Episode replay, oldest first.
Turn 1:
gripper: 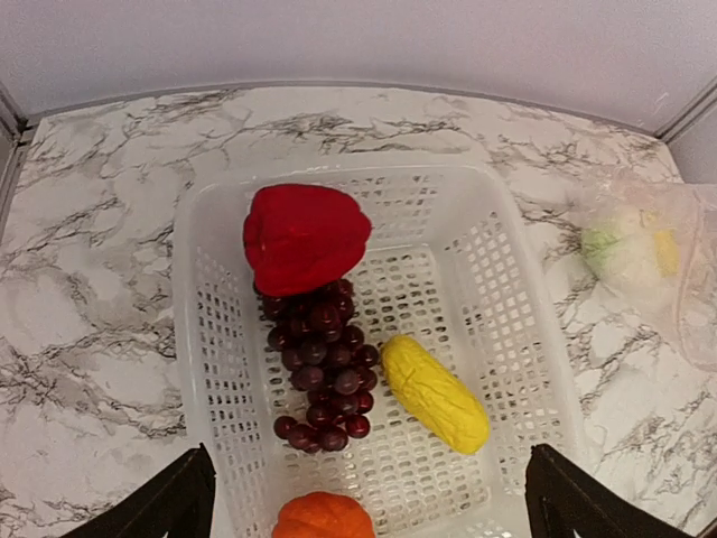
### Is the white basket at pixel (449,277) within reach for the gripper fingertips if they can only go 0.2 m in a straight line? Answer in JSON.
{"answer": false}

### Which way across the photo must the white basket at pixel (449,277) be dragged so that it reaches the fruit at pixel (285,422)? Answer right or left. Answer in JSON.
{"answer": "left"}

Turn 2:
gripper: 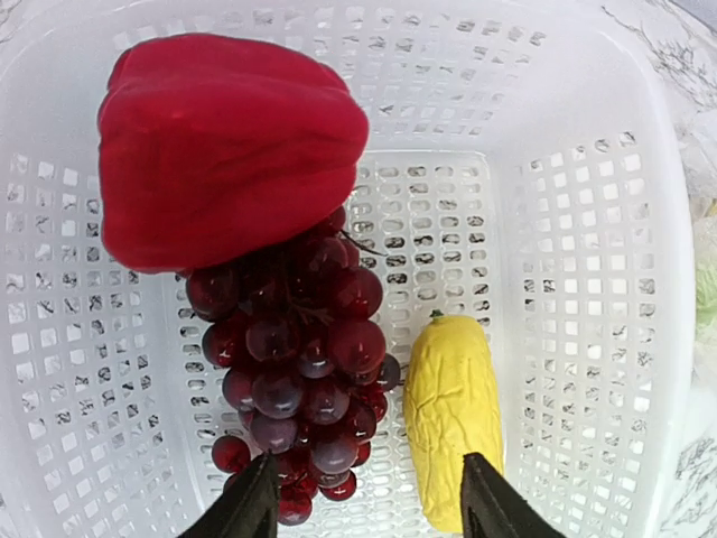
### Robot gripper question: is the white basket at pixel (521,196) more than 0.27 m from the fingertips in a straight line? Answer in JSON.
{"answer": false}

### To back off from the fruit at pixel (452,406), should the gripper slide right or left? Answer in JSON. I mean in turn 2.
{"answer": "left"}

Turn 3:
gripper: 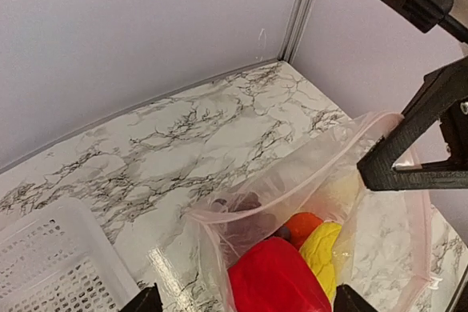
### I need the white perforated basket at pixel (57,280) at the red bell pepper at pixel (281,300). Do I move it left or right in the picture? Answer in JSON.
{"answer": "right"}

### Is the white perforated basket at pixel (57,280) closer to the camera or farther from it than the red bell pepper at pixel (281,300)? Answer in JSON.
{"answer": "farther"}

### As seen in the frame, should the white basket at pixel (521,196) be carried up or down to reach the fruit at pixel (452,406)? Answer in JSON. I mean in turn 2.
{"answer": "down"}

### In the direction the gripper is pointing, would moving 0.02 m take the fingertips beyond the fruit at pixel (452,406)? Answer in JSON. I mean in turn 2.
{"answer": false}

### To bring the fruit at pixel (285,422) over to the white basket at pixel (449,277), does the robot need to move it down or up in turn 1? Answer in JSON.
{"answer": "up"}

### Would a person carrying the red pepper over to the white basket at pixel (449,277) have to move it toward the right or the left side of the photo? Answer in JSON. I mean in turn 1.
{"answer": "right"}

